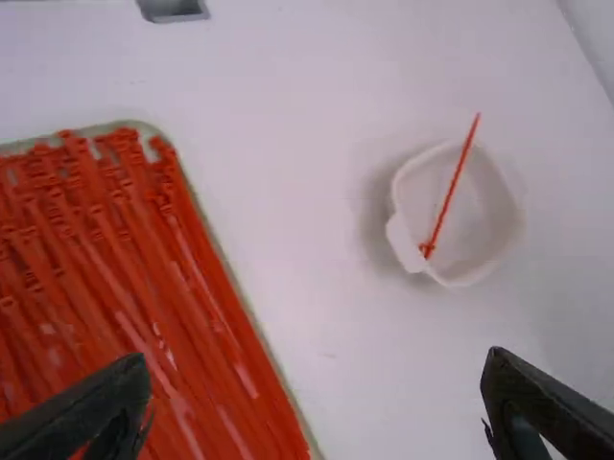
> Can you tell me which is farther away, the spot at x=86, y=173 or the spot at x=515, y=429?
spot at x=86, y=173
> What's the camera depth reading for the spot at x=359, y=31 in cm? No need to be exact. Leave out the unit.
47
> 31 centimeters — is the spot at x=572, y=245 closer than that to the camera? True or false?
false
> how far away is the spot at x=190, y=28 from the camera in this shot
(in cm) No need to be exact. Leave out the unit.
36
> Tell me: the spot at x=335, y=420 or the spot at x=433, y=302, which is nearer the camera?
spot at x=335, y=420
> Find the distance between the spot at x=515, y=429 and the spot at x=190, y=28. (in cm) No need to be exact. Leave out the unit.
41
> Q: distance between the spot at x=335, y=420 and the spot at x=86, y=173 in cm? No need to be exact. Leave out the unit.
28
